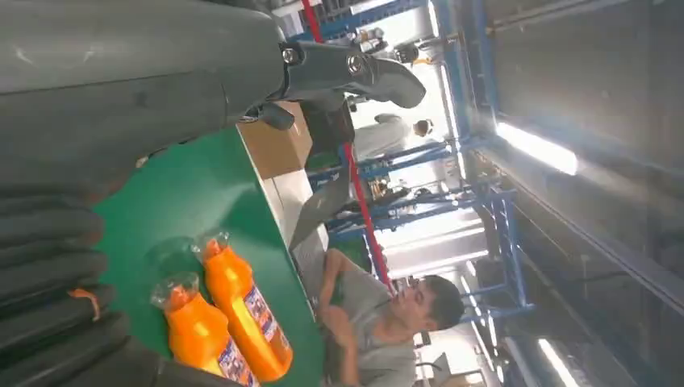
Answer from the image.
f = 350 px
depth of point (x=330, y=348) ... 44.1 inches
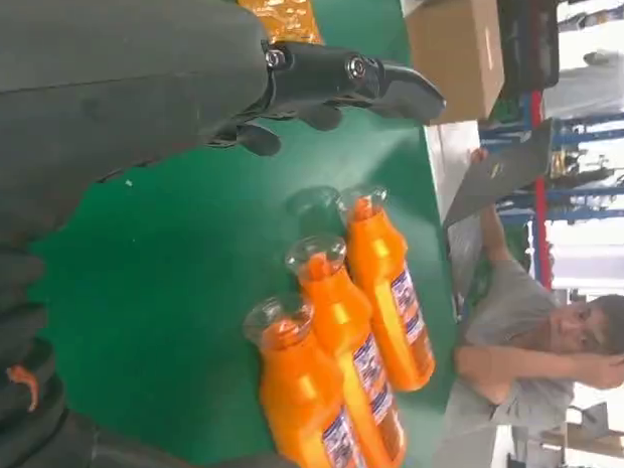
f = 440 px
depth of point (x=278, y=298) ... 17.2 inches
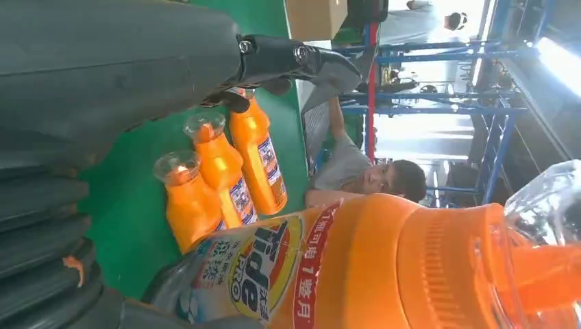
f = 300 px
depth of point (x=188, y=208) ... 16.4 inches
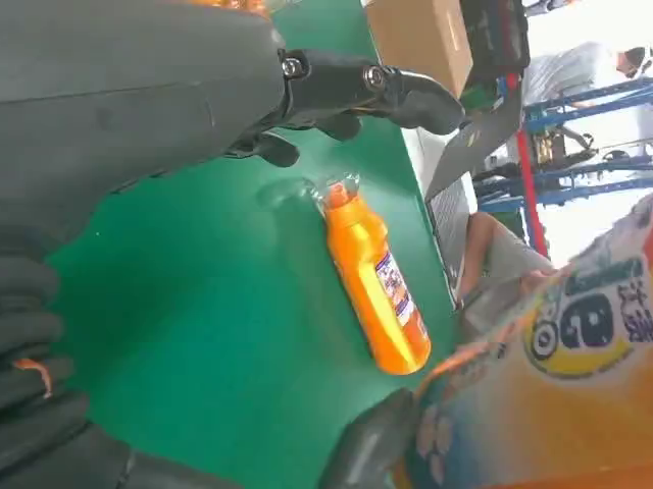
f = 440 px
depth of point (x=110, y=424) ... 11.8 inches
